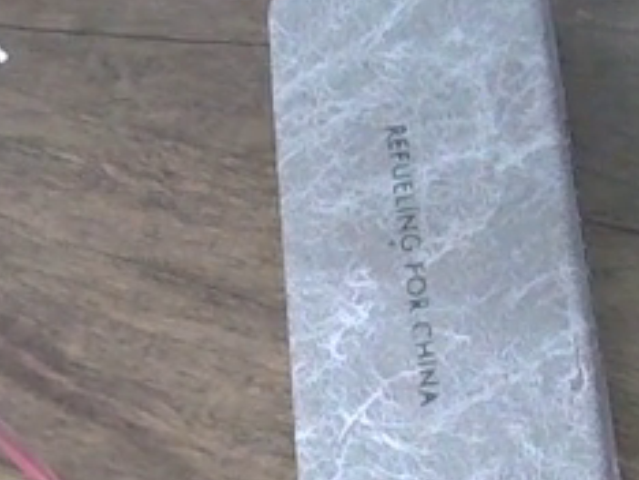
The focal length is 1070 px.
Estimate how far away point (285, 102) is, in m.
0.261
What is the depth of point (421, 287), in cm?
23.7
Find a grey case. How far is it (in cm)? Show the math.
Location: (457, 473)
Endpoints: (288, 287), (585, 262)
Size in pixels = √((585 - 288)² + (287 - 262)²) = 298 px
Physical size ≈ 6.6 cm
Depth = focal length · physical size / size in pixels = 1070 · 6.6 / 298 = 23.7 cm
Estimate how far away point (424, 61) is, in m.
0.248
